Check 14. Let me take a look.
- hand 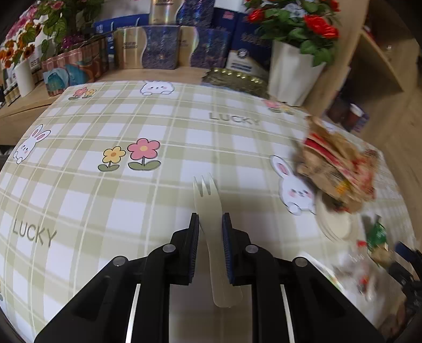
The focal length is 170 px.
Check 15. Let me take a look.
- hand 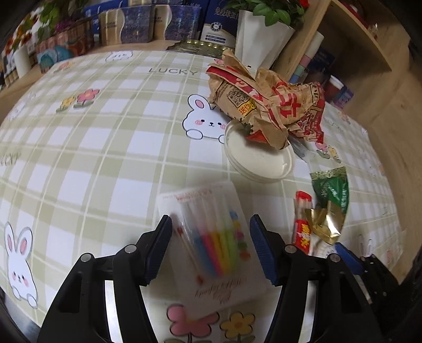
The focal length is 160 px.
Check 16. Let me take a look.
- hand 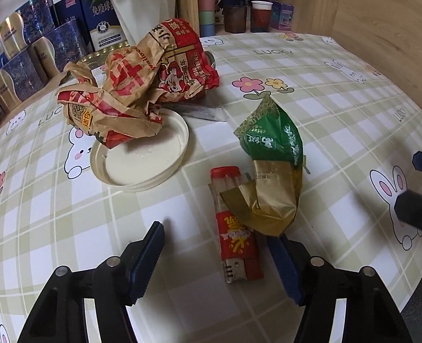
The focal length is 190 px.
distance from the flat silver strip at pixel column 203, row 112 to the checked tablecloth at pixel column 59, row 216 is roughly 17 cm
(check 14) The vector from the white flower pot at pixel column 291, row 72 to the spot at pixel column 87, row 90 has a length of 53 cm.
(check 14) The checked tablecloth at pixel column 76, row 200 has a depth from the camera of 13 cm.
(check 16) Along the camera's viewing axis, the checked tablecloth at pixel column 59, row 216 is 13 cm out.
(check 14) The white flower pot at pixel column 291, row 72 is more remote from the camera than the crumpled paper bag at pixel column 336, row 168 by 21 cm.
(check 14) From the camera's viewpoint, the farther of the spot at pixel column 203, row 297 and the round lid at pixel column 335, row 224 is the round lid at pixel column 335, row 224.
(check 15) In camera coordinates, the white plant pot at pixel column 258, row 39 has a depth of 32 cm.
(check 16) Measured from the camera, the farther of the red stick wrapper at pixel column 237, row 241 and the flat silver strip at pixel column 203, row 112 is the flat silver strip.
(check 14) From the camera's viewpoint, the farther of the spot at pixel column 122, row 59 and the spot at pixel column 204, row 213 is the spot at pixel column 122, row 59.
